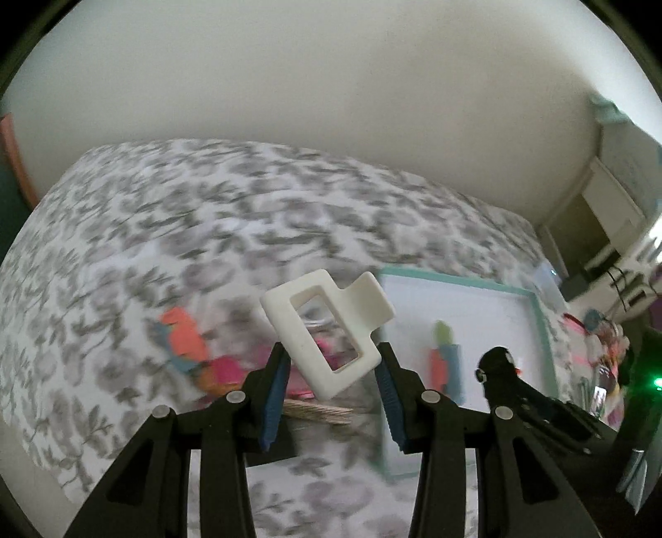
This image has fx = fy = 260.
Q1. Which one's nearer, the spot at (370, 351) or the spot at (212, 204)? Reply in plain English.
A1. Looking at the spot at (370, 351) and the spot at (212, 204), the camera sits closer to the spot at (370, 351).

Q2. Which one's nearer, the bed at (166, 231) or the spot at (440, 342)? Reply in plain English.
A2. Looking at the bed at (166, 231) and the spot at (440, 342), the camera sits closer to the spot at (440, 342).

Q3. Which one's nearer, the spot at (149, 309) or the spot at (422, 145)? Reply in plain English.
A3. Looking at the spot at (149, 309) and the spot at (422, 145), the camera sits closer to the spot at (149, 309).

